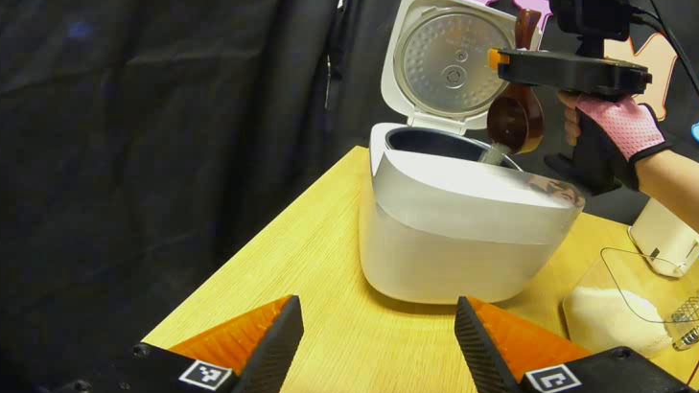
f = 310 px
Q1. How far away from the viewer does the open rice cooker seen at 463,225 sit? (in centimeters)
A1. 23.7 centimeters

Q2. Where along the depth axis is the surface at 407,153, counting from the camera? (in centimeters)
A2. 25.7 centimeters

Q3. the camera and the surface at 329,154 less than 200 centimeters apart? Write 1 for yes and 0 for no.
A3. 1

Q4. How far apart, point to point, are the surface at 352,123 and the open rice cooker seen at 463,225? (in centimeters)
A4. 64.6 centimeters

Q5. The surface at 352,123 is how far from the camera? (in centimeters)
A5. 82.4 centimeters

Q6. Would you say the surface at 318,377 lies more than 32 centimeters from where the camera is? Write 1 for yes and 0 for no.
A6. 0

